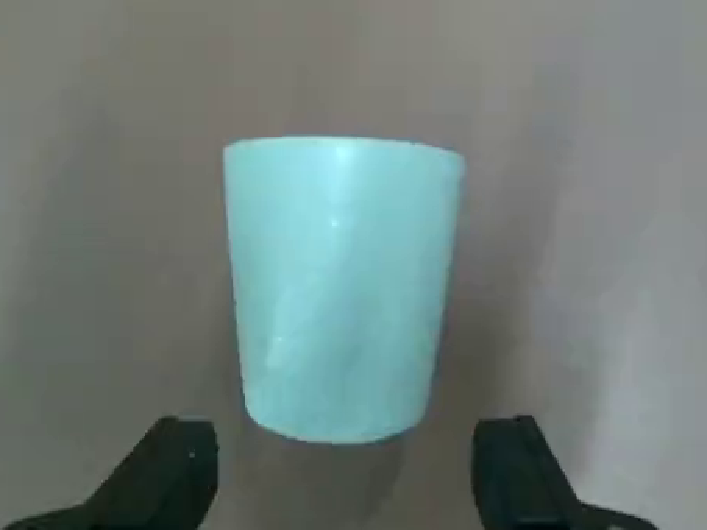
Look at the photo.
The camera is separated from the surface at column 295, row 204 by 6 inches.
The camera is separated from the green IKEA cup at column 339, row 286 by 6 inches.
The camera is separated from the surface at column 250, row 63 by 10 inches.
The camera is separated from the surface at column 147, row 45 by 10 inches.
The camera is separated from the surface at column 692, row 406 by 8 inches.
